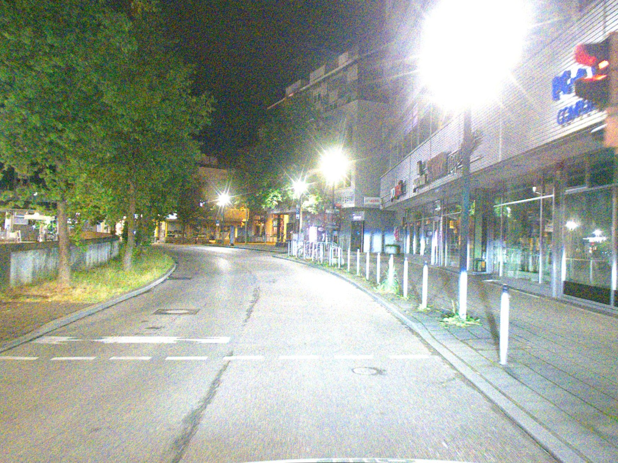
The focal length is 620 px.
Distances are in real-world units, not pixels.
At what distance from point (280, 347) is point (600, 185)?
9776mm

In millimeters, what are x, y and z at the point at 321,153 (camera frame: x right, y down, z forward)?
(915, -5474, 45793)

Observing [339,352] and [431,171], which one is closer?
[339,352]

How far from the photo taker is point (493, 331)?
950 cm

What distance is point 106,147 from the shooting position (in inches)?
688

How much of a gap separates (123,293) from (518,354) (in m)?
10.2

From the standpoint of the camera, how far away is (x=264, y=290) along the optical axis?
1735 cm

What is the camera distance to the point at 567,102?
36.6 ft

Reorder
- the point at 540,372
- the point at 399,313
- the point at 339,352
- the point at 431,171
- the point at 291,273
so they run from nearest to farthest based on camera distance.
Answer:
the point at 540,372 < the point at 339,352 < the point at 399,313 < the point at 431,171 < the point at 291,273

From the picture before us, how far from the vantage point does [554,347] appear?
26.6ft

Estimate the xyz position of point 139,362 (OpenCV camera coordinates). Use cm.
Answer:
(-205, 151, 763)

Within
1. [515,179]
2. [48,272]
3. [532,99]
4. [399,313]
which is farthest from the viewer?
[515,179]

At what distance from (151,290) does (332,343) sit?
938 cm

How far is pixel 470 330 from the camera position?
9.57 m

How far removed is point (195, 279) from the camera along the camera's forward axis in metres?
21.5

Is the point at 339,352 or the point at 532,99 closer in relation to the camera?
the point at 339,352

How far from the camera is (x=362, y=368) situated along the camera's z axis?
7.17m

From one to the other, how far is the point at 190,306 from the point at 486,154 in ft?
27.7

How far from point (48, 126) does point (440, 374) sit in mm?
10461

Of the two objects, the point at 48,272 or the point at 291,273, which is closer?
the point at 48,272

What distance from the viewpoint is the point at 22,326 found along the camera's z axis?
32.6 feet

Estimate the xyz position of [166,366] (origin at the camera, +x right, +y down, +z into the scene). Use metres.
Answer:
(-1.69, 1.53, 7.46)

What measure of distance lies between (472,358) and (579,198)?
313 inches
